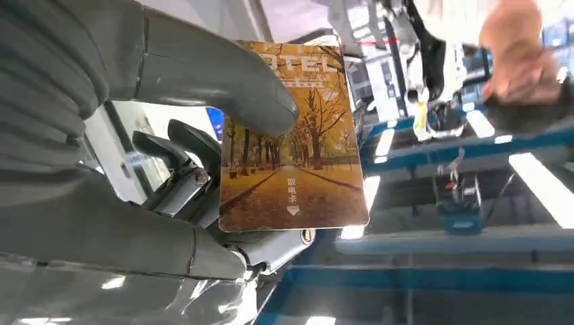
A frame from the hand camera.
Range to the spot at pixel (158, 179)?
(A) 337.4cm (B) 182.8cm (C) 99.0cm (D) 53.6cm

A

